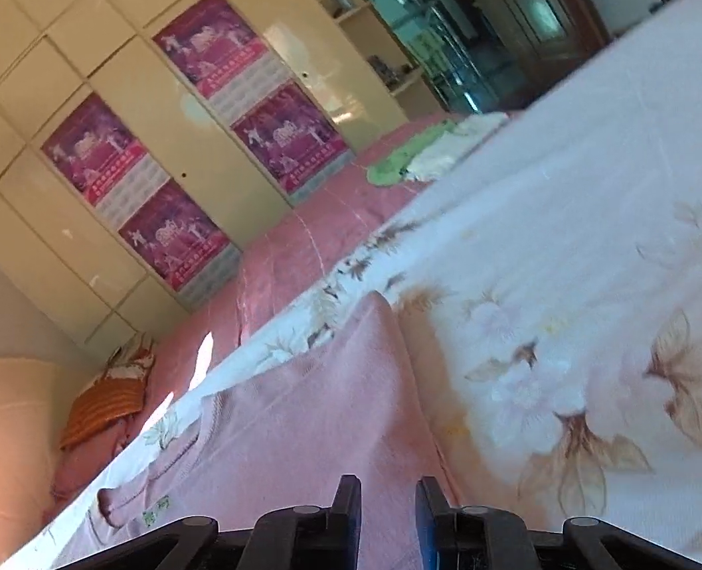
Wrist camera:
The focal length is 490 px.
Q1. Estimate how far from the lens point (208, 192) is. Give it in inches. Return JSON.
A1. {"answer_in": 91.6}

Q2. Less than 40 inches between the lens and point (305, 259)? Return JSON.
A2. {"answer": false}

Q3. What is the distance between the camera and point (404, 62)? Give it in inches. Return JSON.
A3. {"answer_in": 107.3}

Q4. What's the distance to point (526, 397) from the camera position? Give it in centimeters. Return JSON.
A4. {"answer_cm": 21.6}

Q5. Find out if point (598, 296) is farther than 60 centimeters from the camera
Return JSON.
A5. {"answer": false}

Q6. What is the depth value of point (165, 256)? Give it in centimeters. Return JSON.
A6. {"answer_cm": 235.6}

